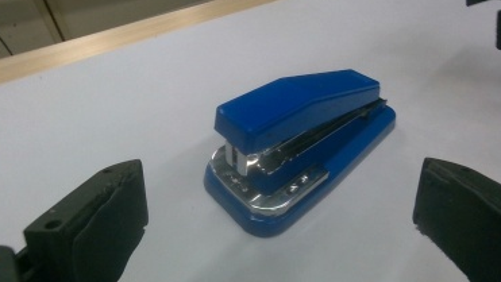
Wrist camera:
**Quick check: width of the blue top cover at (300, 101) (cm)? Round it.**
3 cm

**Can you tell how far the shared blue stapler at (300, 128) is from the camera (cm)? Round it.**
14 cm

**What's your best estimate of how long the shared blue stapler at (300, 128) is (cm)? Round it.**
11 cm

